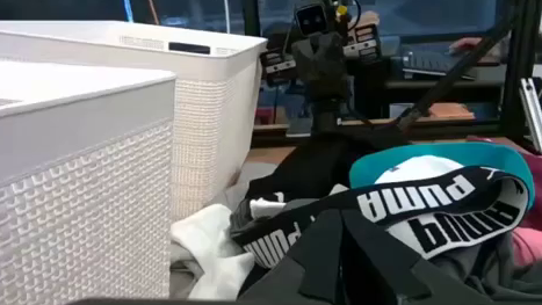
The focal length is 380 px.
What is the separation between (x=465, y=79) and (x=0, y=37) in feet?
3.35

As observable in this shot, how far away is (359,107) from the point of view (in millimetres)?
1102

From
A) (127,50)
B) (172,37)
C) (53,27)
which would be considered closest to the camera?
(127,50)

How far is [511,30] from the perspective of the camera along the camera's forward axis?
0.70 metres

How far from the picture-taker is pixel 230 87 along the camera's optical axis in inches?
17.81

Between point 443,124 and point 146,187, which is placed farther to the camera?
point 443,124

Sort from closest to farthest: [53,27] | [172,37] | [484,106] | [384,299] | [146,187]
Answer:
[384,299]
[146,187]
[53,27]
[172,37]
[484,106]

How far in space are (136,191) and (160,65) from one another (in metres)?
0.21

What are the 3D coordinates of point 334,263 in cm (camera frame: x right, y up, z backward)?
(1.2, -2.1, -7.0)

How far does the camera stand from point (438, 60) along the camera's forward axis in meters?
1.12

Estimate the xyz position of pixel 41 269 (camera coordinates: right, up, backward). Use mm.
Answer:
(-91, -47, -153)

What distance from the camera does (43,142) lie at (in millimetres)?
143

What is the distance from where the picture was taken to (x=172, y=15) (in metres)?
3.10

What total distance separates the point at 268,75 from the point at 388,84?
1.922 feet

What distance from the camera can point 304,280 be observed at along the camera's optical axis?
6.4cm

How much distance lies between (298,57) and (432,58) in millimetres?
757

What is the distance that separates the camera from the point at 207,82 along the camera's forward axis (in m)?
0.40

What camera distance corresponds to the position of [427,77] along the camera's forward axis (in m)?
1.02

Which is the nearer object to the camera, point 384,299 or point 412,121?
point 384,299

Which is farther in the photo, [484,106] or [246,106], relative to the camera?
[484,106]

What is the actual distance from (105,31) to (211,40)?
0.627ft

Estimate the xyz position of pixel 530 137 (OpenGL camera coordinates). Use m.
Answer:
(0.510, 0.030, -0.702)

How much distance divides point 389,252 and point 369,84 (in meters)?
1.06
